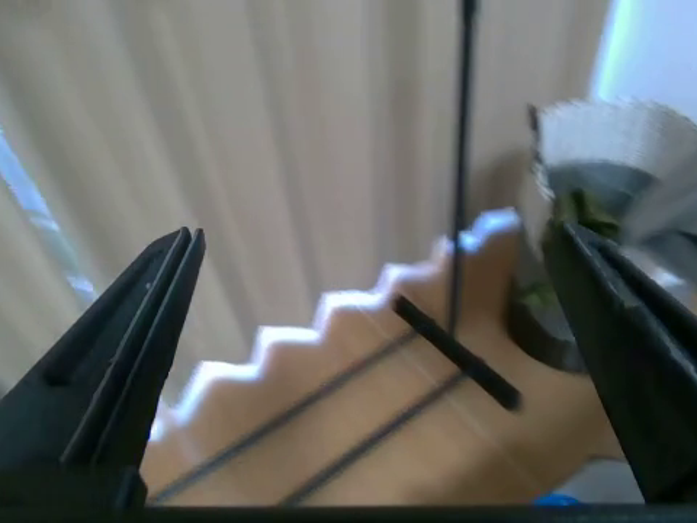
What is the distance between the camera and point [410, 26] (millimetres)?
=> It's roughly 907 mm from the lens.
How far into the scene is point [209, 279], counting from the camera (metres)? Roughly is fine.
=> Maybe 0.94 m.
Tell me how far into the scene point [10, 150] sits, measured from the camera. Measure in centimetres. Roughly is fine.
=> Depth: 64 cm.
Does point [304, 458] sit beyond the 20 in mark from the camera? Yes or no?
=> yes
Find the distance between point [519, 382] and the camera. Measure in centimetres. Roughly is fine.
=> The depth is 106 cm.
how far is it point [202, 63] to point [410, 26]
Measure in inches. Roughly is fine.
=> It's about 16 in.
